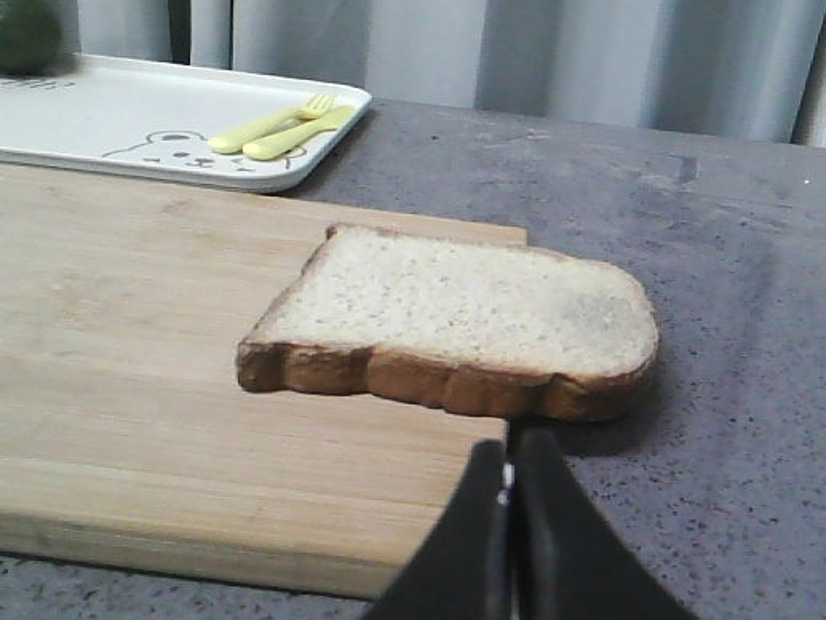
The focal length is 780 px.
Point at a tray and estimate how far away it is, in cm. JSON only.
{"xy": [114, 117], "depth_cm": 55.7}
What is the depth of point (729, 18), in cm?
71.4
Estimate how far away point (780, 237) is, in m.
0.494
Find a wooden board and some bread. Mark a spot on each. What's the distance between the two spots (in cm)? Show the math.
Wooden board: at (144, 377), depth ≈ 25.7 cm
Bread: at (464, 320), depth ≈ 27.9 cm
Gap across the image ≈ 10.4 cm
Depth gap = 27.9 - 25.7 = 2.2 cm
Total distance = √(gap across the image² + depth gap²) = √(10.4² + 2.2²) = 10.6 cm
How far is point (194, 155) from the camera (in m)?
0.504
